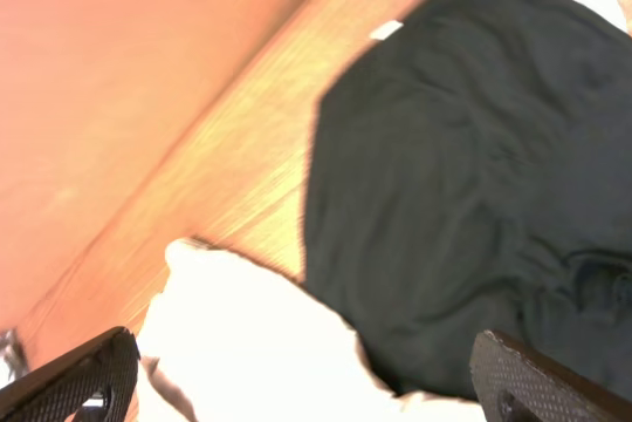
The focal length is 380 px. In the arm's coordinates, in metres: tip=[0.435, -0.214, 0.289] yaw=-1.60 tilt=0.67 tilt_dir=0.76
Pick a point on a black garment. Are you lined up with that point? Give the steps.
Black garment: pixel (493, 205)
Going straight down, the gripper lands at: (455, 257)
Gap right in the image ≈ 0.031 m
Gap up in the image ≈ 0.044 m
Image right, in the arm's axes = (cos(yaw), sin(yaw)) = (cos(-1.60), sin(-1.60)) = (-0.029, -1.000)
Image up, in the arm's axes = (-sin(yaw), cos(yaw)) = (1.000, -0.029)
Move = gap right · image right + gap up · image up = 0.031 · (-0.029, -1.000) + 0.044 · (1.000, -0.029) = (0.043, -0.032) m
New position = tip + move = (0.435, -0.214) + (0.043, -0.032) = (0.478, -0.246) m
Length of the move = √(0.043² + (-0.032)²) = 0.054 m
Lined up (within 0.02 m)? 0.054 ≥ 0.02, so no
